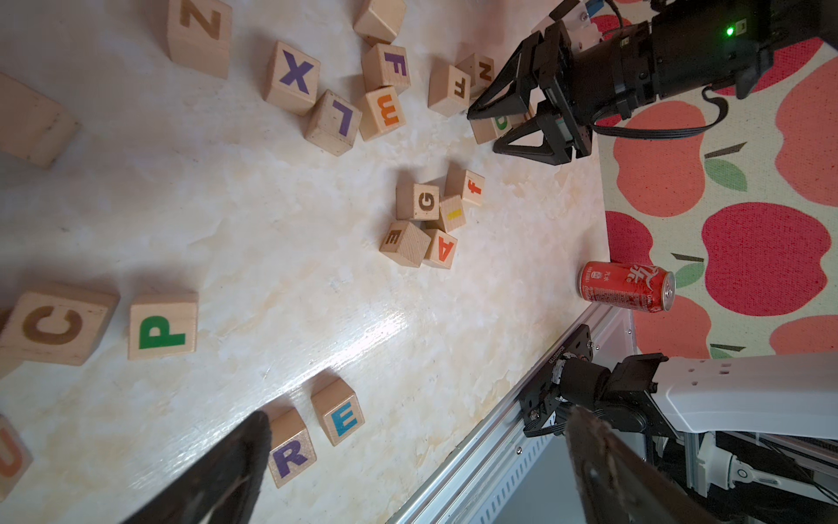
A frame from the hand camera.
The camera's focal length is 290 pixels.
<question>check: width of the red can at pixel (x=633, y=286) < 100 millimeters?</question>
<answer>yes</answer>
